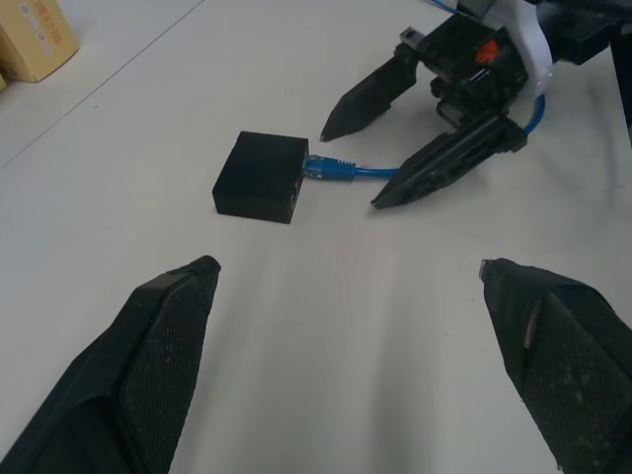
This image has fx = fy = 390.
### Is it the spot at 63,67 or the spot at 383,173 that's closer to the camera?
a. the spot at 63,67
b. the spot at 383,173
b

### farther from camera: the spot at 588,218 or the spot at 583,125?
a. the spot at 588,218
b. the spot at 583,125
b

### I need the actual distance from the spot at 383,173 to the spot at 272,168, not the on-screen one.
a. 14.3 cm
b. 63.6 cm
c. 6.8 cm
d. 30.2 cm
c

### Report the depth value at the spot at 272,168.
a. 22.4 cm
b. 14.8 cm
a

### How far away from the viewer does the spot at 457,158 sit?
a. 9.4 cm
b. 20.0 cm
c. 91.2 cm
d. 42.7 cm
b

